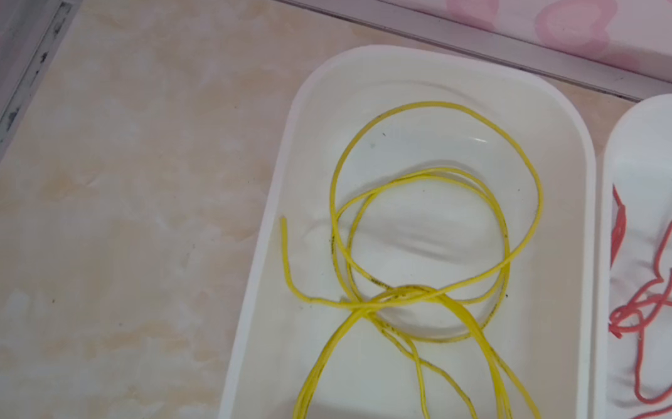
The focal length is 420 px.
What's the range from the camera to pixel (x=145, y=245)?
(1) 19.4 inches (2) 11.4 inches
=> 2
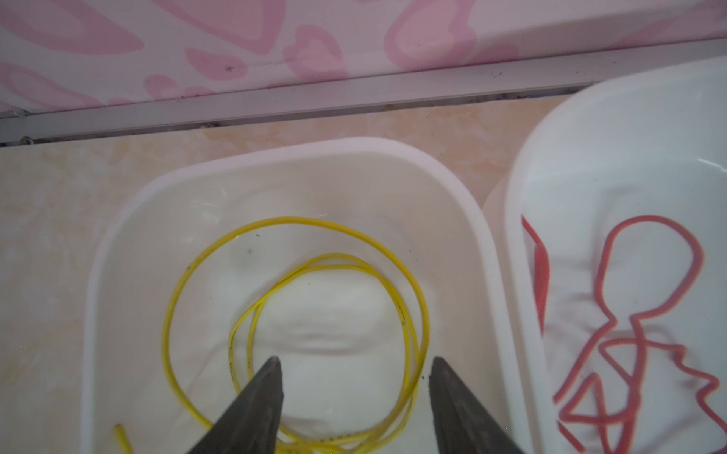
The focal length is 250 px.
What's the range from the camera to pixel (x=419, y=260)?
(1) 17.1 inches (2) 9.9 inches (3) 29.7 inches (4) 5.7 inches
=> 4
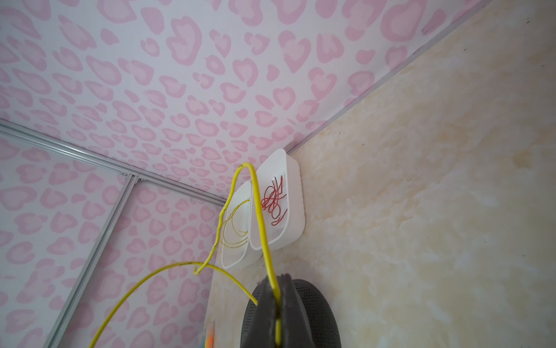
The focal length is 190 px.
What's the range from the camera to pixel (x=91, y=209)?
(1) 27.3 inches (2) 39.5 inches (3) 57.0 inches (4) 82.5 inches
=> 1
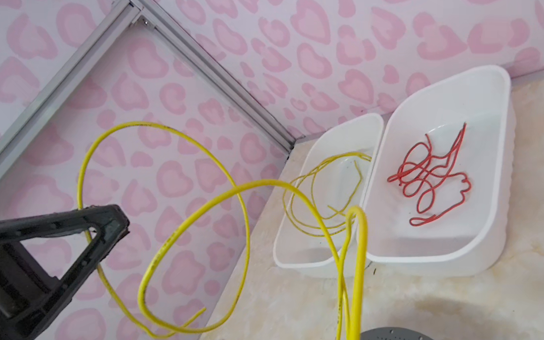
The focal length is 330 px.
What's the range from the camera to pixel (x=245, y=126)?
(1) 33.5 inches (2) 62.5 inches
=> 1
